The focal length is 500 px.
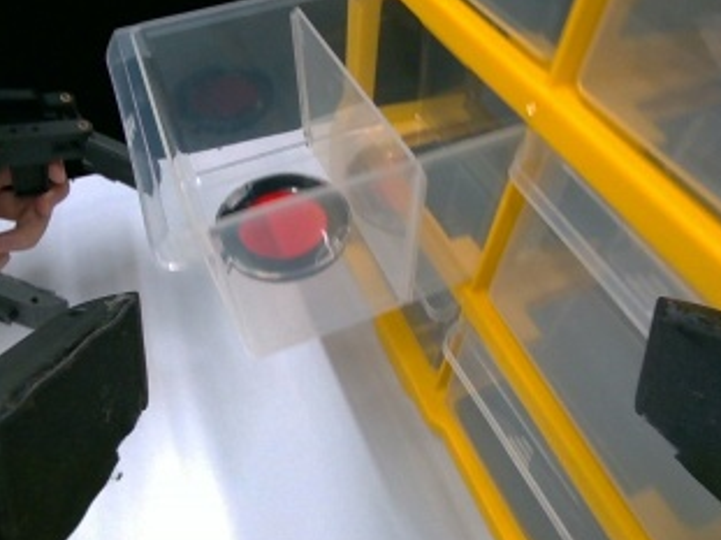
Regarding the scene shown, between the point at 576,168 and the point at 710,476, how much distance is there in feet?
0.293

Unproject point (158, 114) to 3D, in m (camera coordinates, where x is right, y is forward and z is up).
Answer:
(-0.070, 0.170, 0.054)

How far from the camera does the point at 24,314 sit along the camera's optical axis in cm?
21.3

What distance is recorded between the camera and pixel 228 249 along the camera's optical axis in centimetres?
15.2

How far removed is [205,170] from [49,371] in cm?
19.8

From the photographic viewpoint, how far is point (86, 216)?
393 millimetres

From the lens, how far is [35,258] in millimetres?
366

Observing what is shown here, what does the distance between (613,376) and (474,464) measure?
129mm

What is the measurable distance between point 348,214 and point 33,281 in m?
0.300

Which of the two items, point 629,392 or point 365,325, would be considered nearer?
point 629,392

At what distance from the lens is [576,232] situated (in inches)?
5.80

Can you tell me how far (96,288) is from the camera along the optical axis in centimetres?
35.3

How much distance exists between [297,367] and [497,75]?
8.66 inches

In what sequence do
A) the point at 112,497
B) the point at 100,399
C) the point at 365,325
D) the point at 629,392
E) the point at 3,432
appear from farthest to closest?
1. the point at 365,325
2. the point at 112,497
3. the point at 629,392
4. the point at 100,399
5. the point at 3,432

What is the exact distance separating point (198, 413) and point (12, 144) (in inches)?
7.05

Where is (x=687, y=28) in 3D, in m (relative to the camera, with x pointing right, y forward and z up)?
(0.073, 0.115, 0.054)

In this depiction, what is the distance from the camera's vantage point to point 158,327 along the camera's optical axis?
335 mm

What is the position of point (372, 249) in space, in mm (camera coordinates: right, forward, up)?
(4, 180, 7)

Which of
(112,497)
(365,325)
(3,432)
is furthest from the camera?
(365,325)

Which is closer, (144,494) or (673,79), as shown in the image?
(673,79)

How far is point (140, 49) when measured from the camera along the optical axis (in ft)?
0.627

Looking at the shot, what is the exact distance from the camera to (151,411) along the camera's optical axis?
0.299 m

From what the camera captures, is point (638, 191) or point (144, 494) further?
point (144, 494)
